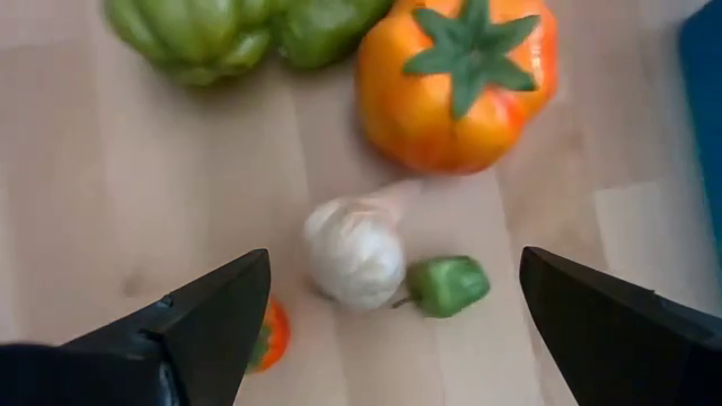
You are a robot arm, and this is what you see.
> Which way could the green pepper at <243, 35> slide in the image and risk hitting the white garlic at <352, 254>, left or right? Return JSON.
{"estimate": "right"}
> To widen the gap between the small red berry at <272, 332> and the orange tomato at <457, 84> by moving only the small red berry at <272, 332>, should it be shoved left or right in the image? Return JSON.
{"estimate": "left"}
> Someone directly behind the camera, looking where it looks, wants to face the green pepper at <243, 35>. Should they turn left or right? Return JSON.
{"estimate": "left"}
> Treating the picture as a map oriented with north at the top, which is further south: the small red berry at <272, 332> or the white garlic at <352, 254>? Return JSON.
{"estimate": "the small red berry"}
